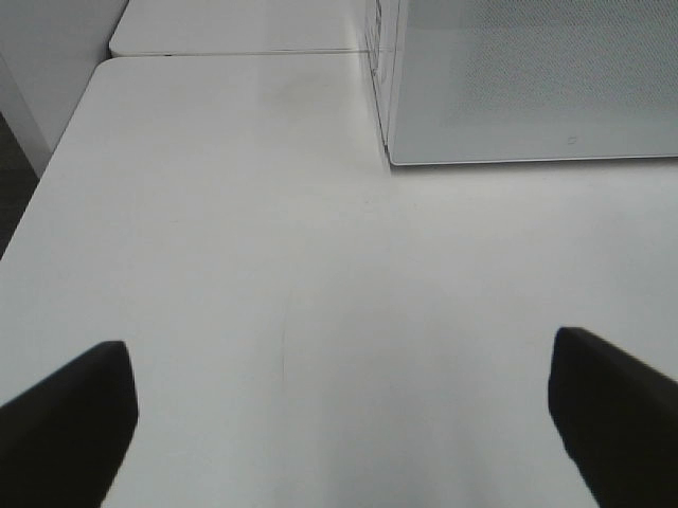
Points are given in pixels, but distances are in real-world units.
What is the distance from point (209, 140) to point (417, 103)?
240 millimetres

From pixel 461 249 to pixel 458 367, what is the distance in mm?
119

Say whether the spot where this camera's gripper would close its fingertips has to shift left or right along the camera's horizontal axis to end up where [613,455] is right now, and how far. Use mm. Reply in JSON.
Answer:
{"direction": "right", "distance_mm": 51}

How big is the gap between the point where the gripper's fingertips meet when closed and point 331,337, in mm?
293

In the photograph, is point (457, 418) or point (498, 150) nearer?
point (457, 418)

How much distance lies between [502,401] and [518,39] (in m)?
0.289

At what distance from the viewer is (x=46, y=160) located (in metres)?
0.567

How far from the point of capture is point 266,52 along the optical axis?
0.705m

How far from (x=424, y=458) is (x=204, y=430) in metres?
0.149

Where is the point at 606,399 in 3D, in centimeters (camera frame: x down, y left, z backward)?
(3.2, -5.0, -9.9)

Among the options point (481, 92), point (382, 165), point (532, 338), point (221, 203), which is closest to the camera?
point (532, 338)

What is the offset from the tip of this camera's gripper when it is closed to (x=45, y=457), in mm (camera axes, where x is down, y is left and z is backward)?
(6, 48, 34)

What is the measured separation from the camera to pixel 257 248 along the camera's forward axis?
18.58 inches

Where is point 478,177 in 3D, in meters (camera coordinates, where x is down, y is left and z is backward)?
(-0.055, -0.145, -0.538)

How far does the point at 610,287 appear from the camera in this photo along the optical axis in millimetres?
444

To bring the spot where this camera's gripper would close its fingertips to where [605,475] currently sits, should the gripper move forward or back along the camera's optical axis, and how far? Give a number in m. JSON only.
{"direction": "back", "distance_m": 0.020}

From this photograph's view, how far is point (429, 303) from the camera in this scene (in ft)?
1.418

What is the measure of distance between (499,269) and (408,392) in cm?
14.5

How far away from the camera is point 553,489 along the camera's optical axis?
33.5 cm

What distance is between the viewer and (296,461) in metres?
0.345

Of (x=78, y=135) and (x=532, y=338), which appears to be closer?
(x=532, y=338)

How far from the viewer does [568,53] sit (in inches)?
17.65

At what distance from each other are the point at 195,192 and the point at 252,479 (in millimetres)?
285

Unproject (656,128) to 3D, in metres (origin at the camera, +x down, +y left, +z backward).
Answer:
(-0.100, -0.311, -0.515)

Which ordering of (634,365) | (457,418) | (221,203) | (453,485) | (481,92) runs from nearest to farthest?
(634,365) → (453,485) → (457,418) → (481,92) → (221,203)

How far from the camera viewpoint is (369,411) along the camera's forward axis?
36.9 cm
